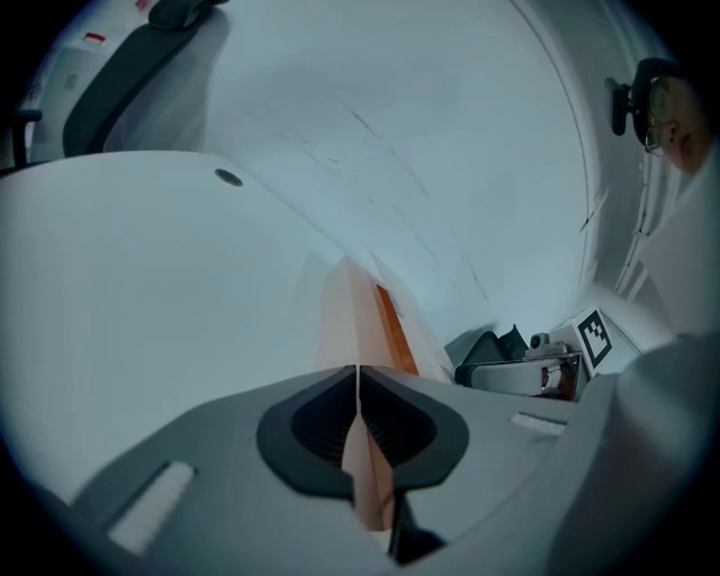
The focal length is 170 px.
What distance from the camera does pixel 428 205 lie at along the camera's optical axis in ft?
1.623

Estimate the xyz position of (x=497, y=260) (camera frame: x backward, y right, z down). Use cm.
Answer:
(-65.6, 64.5, -11.4)

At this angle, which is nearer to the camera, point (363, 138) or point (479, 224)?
point (363, 138)

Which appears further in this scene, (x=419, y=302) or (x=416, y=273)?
(x=419, y=302)

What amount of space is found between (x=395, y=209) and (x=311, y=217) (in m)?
0.256

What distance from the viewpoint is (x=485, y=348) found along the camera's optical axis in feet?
2.722

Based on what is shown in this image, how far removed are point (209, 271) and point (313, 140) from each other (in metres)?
0.426

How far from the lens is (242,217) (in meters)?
0.239

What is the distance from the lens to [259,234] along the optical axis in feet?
0.828

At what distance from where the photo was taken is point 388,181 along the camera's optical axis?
443 mm

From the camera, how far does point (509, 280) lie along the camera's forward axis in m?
0.741

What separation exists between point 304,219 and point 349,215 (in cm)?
13.3

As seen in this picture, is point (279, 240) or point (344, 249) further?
point (344, 249)

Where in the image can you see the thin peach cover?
[363,321]

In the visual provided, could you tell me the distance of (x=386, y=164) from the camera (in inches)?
16.39

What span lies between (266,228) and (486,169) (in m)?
0.700

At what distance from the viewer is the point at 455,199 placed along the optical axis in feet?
1.613

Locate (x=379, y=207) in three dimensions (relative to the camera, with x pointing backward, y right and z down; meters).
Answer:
(-0.481, 0.062, -0.233)
